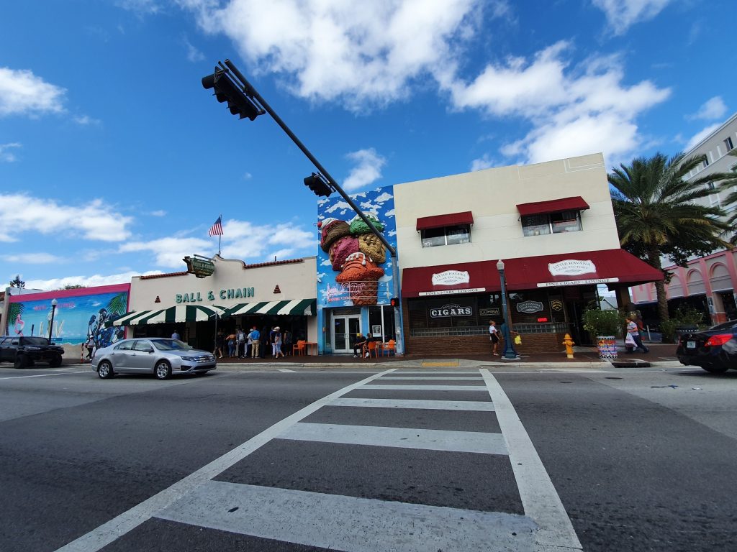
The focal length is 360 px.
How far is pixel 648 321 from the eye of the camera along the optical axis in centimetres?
3278

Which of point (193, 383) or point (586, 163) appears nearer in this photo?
point (193, 383)

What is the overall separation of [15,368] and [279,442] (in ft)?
75.6

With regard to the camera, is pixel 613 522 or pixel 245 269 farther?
pixel 245 269

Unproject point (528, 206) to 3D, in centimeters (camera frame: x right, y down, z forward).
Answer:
(810, -351, 1838)

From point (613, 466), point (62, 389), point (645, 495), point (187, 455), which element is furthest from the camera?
point (62, 389)

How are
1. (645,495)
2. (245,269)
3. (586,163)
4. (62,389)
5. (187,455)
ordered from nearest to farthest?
1. (645,495)
2. (187,455)
3. (62,389)
4. (586,163)
5. (245,269)

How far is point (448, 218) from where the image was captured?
62.8ft

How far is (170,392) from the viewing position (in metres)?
9.27

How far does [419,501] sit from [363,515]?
1.78 ft

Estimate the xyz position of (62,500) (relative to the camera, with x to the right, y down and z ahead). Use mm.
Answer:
(-2938, 2163, 3492)

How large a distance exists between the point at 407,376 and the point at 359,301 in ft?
30.2

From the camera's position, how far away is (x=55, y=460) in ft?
15.0

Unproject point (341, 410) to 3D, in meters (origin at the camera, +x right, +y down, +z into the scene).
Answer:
(-0.49, 2.43, 6.56)

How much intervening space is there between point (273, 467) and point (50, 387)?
11219mm

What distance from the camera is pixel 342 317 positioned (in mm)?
21047

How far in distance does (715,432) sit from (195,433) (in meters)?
7.26

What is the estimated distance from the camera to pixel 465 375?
10.6m

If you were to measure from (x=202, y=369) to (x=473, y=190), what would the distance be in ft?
51.7

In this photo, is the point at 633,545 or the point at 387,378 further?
the point at 387,378

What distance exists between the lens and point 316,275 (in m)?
21.7

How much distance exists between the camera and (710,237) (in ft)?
68.3

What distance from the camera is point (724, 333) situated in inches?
351
